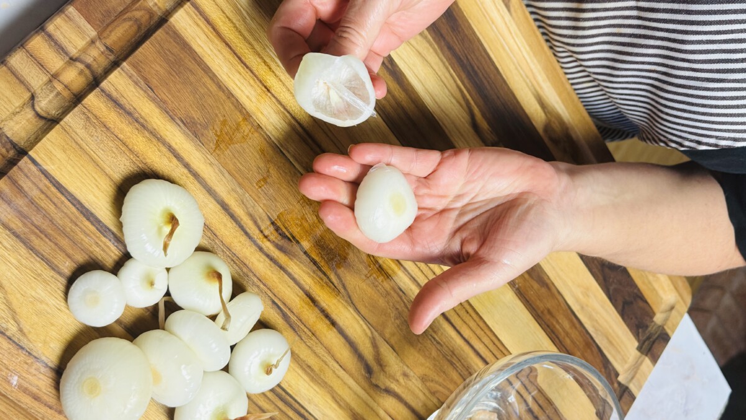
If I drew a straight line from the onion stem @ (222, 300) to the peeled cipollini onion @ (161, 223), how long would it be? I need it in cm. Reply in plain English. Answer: Between the onion stem @ (222, 300) and the peeled cipollini onion @ (161, 223), the distance is 6.4 cm.
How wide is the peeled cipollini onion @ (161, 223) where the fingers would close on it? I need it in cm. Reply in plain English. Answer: Edge to edge, the peeled cipollini onion @ (161, 223) spans 5.8 cm.
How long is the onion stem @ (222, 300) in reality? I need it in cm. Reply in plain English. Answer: The span of the onion stem @ (222, 300) along its longest direction is 4.1 cm.
